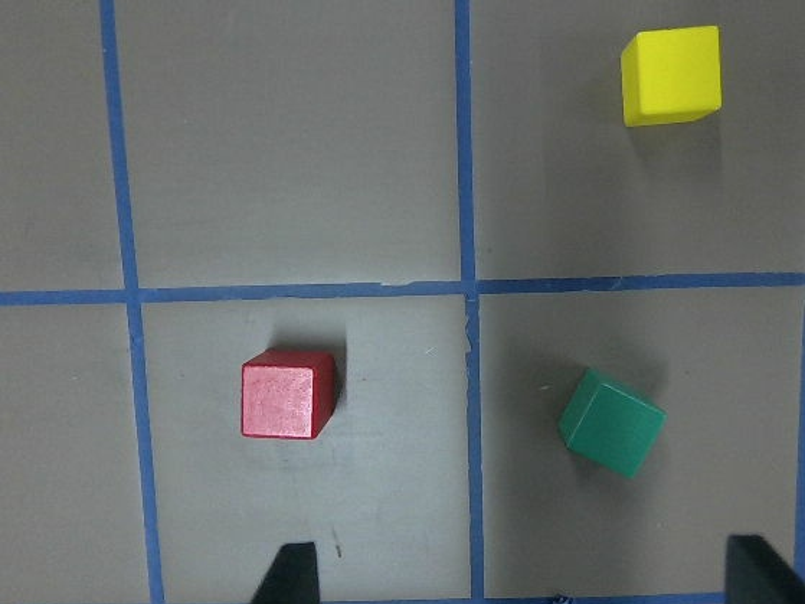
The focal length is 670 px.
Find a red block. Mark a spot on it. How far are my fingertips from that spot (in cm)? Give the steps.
Where the fingertips would meet: at (516, 553), depth ≈ 16.0 cm
Red block: at (290, 397), depth ≈ 42.9 cm
Ahead = object depth - fingertip depth = 42.9 - 16.0 = 26.9 cm
Right of the fingertips ≈ -12.4 cm
Down from the fingertips ≈ -0.4 cm
Distance = √(ahead² + right² + down²) = √(26.9² + (-12.4)² + (-0.4)²) = 29.6 cm
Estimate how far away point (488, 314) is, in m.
0.47
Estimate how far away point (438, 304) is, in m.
0.47
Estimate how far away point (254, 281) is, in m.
0.47
